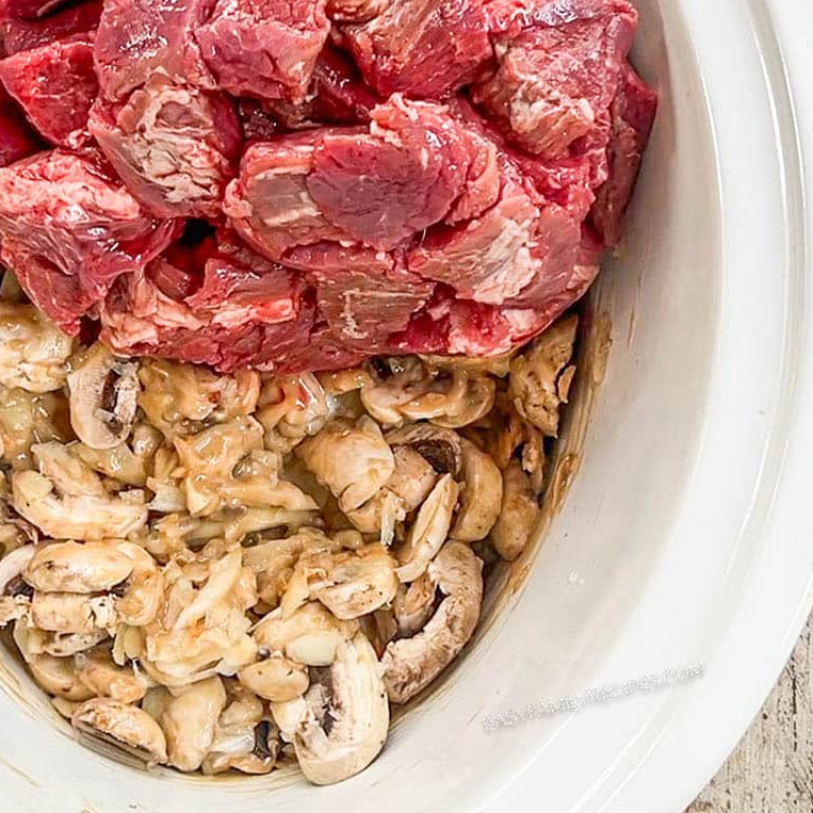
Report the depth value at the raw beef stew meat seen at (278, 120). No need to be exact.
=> 50 cm
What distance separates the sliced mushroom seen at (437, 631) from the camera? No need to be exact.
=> 53 cm
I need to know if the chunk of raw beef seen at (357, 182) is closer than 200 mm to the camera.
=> no
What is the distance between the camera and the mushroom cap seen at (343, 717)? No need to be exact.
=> 52 cm
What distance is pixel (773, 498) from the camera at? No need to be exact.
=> 46 cm
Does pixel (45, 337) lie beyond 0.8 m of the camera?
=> no
